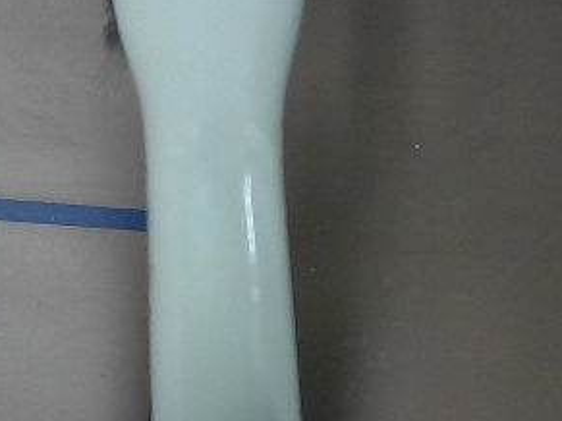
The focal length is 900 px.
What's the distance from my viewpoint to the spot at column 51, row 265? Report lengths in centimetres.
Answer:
I'd estimate 40.2 centimetres.
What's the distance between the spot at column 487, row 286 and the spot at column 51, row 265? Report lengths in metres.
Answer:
Roughly 0.199 metres in a straight line.
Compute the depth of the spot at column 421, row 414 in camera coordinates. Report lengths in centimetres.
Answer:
Roughly 43.3 centimetres from the viewpoint.
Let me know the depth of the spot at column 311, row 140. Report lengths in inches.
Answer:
15.8 inches or so.
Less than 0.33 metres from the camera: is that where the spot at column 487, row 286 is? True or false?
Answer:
False
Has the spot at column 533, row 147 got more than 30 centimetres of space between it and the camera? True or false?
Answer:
True
